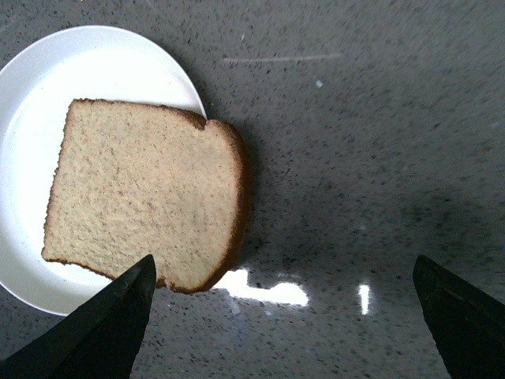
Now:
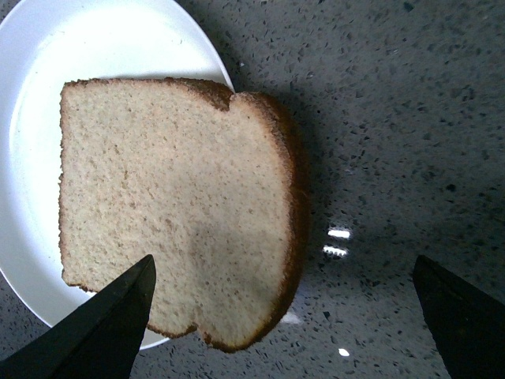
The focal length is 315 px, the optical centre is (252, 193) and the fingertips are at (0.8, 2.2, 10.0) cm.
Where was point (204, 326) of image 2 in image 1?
[170, 277]
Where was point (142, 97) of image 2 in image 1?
[140, 116]
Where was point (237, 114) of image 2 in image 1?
[209, 132]
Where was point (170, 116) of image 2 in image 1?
[161, 131]
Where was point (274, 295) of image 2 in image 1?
[223, 249]
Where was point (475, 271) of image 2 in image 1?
[354, 250]
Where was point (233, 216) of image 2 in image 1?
[200, 198]
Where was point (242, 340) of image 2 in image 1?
[198, 283]
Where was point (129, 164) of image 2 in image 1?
[121, 163]
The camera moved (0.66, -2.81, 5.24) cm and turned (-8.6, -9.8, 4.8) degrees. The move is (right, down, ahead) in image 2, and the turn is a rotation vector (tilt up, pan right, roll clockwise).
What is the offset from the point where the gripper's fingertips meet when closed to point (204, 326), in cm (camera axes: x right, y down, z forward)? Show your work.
In image 1: (170, 277)
Lens distortion: small
Corrected for the turn = (170, 277) rotated by (8.6, 9.8, -4.8) degrees = (232, 230)
Parallax in y = 230 - 326 = -96 px
Pixels from centre = 230 - 193 = 37 px
Depth = (focal length × move down - pixels from centre × move ahead) / parallax = (315 × (-2.81) - 37 × 5.24) / (-96) = (-885.15 - 193.88) / (-96) = -1079.03 / (-96) = 11.2 cm
Right of the camera = (x - centre x) × depth / focal length = (204 - 252) × 11.2 / 315 = -1.7 cm
Down from the camera = (y - centre y) × depth / focal length = (326 - 193) × 11.2 / 315 = 4.7 cm
From the fingertips = (right, down, depth) - fingertips = (-1.7, 4.7, 11.2) - (0.8, 2.2, 10.0) = (-2.5, 2.5, 1.2) cm
Would the fingertips close on that exact spot? no
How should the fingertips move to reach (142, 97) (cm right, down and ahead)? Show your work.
In image 1: (140, 116)
Lens distortion: small
Corrected for the turn = (140, 116) rotated by (8.6, 9.8, -4.8) degrees = (186, 76)
Parallax in x = 186 - 142 = 44 px
Pixels from centre = 186 - 252 = -66 px
Depth = (focal length × move right - pixels from centre × move ahead) / parallax = (315 × 0.66 - (-66) × 5.24) / 44 = (207.9 - (-345.84)) / 44 = 553.74 / 44 = 12.6 cm
Right of the camera = (x - centre x) × depth / focal length = (142 - 252) × 12.6 / 315 = -4.4 cm
Down from the camera = (y - centre y) × depth / focal length = (97 - 193) × 12.6 / 315 = -3.8 cm
From the fingertips = (right, down, depth) - fingertips = (-4.4, -3.8, 12.6) - (0.8, 2.2, 10.0) = (-5.2, -6.0, 2.6) cm
Would the fingertips close on that exact spot? no
